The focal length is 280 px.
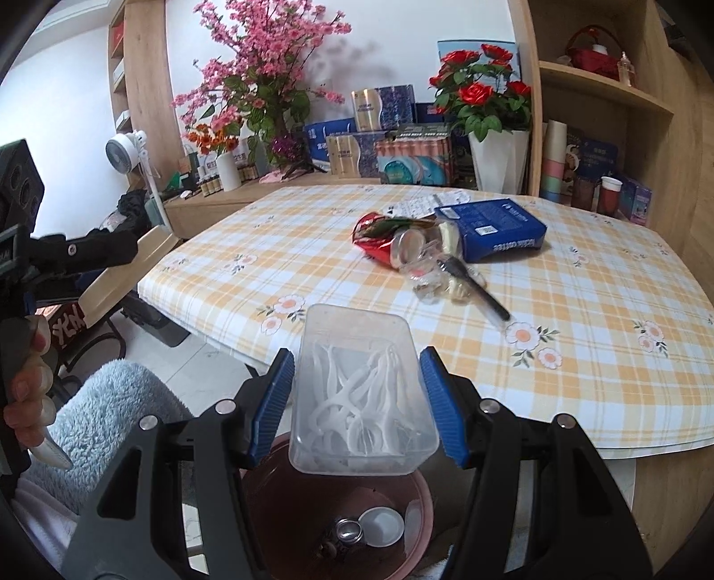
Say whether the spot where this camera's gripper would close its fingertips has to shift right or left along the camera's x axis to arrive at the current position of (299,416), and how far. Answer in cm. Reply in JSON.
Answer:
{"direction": "left", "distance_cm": 2.3}

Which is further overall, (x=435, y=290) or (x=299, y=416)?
(x=435, y=290)

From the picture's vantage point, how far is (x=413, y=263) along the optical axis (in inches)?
13.57

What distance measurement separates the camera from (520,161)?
0.562 meters

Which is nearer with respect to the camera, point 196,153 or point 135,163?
point 135,163

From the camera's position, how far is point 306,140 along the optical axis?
1070mm

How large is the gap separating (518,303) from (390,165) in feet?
1.868

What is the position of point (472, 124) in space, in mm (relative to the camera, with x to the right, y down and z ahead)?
(259, -365, 504)

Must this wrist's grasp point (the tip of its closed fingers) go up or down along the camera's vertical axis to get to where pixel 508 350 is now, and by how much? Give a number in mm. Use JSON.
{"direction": "down", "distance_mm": 25}

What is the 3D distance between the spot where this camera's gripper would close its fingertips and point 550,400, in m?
0.180

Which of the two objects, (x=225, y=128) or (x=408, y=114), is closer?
(x=408, y=114)

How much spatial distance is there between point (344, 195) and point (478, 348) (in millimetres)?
549

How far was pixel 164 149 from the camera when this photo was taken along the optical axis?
1.452 meters

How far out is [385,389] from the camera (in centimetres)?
10.3

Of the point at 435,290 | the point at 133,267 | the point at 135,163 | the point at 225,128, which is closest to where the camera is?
the point at 133,267

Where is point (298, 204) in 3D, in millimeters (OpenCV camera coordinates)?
(-151, -211, 674)

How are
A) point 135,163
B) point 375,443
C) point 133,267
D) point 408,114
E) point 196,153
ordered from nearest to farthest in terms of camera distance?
1. point 375,443
2. point 133,267
3. point 408,114
4. point 135,163
5. point 196,153

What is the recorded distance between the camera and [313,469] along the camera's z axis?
8.6 centimetres

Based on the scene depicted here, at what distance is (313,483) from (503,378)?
410 mm

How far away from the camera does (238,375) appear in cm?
85.4

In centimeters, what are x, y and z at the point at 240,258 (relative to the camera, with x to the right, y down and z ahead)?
(-21.1, -5.0, 46.1)

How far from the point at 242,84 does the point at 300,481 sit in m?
1.352

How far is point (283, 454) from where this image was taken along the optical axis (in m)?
0.338

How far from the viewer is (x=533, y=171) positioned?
529 mm

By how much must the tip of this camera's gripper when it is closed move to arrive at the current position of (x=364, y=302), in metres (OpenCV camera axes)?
(0.007, -0.018, 0.189)

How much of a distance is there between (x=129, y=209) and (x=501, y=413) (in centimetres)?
209.8

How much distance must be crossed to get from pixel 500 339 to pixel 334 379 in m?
0.204
